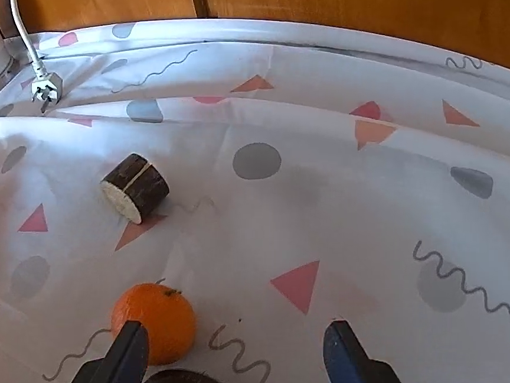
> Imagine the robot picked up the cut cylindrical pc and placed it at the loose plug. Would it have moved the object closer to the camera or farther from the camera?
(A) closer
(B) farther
B
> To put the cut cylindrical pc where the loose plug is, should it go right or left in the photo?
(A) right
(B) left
B
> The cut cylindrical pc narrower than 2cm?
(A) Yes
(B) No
B
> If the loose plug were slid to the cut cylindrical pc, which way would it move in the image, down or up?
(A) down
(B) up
A
